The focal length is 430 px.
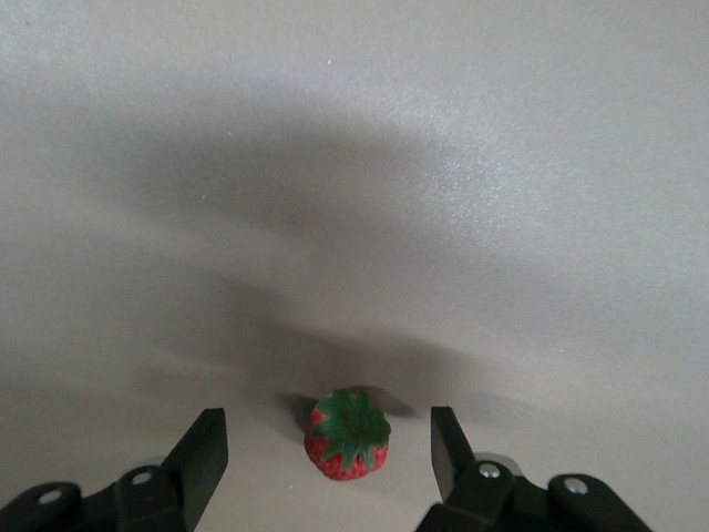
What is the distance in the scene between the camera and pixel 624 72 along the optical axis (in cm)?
14.8

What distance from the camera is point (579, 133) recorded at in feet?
0.503

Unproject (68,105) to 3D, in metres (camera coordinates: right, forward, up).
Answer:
(-0.104, 0.152, 0.058)

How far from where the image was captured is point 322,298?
16.9cm

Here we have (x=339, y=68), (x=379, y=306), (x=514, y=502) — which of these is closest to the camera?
(x=514, y=502)

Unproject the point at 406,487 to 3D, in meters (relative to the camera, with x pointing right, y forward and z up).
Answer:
(0.021, 0.188, -0.097)

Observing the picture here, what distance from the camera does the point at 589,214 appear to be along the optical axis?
0.160 m

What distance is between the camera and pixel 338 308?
0.557 feet

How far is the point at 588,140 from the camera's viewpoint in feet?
0.505

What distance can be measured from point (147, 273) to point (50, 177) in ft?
0.161

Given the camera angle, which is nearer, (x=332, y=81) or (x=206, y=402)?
(x=332, y=81)

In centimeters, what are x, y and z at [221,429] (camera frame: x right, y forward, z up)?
(-4.7, 14.8, -5.6)

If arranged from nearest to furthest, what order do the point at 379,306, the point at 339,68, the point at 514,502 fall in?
the point at 514,502 → the point at 339,68 → the point at 379,306

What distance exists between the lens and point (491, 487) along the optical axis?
10.3 centimetres

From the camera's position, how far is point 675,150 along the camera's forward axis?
6.07 inches

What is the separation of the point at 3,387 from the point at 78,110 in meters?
0.120

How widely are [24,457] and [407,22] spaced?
9.30 inches

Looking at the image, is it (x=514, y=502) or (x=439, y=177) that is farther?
(x=439, y=177)

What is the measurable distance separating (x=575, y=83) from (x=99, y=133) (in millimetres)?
171

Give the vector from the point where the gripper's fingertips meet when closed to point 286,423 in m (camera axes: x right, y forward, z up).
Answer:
(-0.019, 0.018, -0.007)

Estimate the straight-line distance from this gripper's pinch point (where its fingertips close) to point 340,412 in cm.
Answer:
0.6

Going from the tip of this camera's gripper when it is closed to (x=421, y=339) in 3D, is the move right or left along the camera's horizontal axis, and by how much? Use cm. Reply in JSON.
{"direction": "right", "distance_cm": 3.7}

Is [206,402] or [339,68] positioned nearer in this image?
[339,68]

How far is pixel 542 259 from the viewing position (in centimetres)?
16.4

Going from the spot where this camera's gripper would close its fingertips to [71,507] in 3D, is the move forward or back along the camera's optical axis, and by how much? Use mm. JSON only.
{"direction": "back", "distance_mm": 64}

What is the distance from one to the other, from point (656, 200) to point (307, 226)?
13.1 centimetres

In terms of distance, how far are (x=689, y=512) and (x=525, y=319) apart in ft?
0.398
